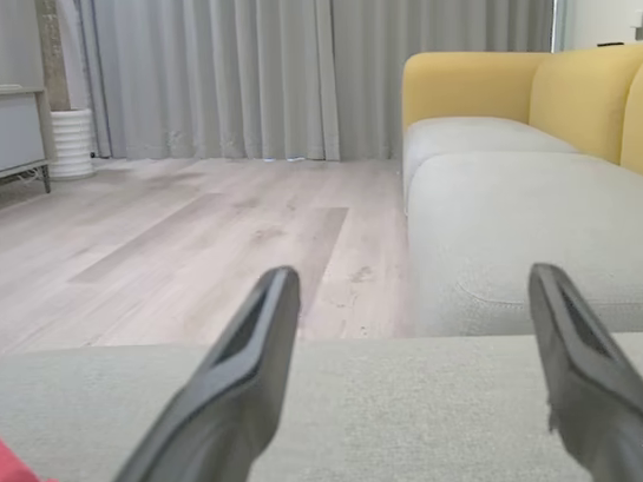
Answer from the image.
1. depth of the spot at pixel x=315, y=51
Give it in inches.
144.2 in.
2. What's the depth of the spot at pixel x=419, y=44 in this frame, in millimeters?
3593 mm.
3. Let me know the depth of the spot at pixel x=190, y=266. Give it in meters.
1.863 m.
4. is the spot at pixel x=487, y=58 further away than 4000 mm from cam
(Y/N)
N.
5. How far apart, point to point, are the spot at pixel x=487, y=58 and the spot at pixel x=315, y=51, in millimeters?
1245 mm.
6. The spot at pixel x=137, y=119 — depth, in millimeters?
3940 mm.
